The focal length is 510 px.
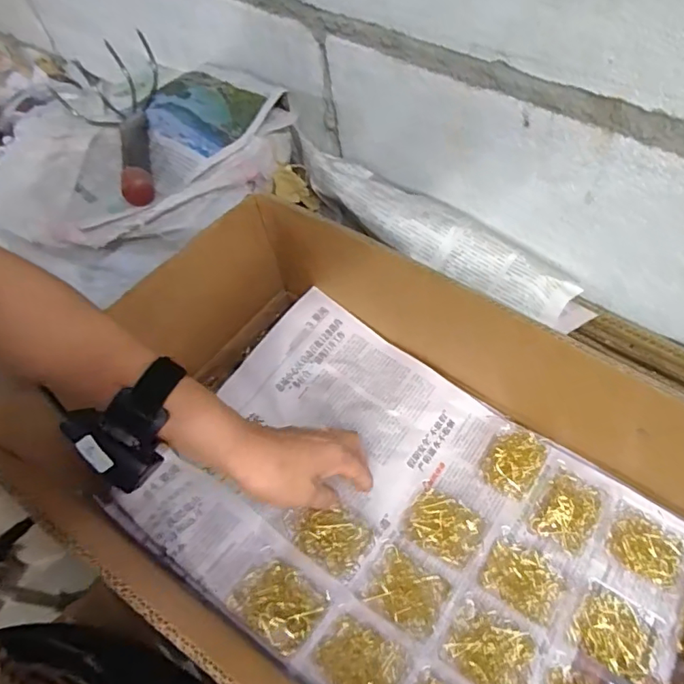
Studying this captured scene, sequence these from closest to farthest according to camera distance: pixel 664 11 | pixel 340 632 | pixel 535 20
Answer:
pixel 664 11, pixel 535 20, pixel 340 632

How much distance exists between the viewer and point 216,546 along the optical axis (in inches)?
18.76

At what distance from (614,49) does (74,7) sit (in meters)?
0.78

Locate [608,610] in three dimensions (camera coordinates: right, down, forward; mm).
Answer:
(230, 232, 407)

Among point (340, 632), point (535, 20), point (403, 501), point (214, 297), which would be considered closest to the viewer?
point (535, 20)

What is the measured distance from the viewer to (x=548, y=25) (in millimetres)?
372

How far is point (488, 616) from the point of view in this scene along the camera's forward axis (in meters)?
0.42

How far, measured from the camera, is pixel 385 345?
0.57 meters

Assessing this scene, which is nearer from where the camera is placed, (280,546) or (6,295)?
(6,295)

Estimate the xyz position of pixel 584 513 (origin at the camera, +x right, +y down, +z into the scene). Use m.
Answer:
(0.230, 0.163, 0.450)

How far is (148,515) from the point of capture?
0.49 meters

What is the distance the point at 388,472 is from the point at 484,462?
3.93 inches

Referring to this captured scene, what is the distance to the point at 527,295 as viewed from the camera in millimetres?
485

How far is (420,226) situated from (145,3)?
489 mm

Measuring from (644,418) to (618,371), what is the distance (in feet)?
0.21

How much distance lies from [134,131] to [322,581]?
0.53 metres

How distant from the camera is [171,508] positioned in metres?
0.49

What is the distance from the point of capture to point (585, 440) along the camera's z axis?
47.6 cm

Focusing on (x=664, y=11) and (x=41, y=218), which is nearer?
(x=664, y=11)

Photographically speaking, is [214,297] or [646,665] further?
[214,297]

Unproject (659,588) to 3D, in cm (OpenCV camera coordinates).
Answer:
(28.7, 22.3, 42.1)

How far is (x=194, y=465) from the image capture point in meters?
0.52

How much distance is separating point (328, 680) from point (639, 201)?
0.47 metres
